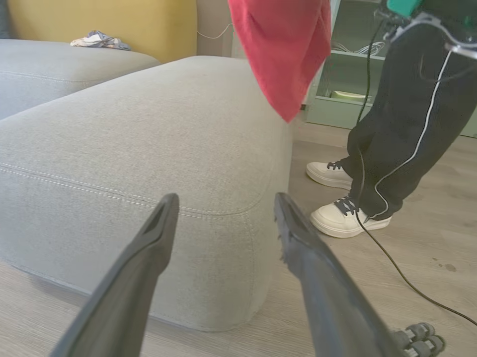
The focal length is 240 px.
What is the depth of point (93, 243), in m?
0.328
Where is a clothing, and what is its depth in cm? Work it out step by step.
Pixel: (404, 135)
Endpoints: (372, 106), (447, 148)
Span in the image = √((447 - 372)² + (148 - 106)²) = 86 px
Physical span ≈ 20.8 cm
Depth = focal length × physical span / span in the image = 240 × 20.8 / 86 = 58.0 cm
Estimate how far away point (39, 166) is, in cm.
33.1
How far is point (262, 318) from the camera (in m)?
0.516
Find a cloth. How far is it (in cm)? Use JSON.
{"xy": [97, 40], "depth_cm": 100.6}
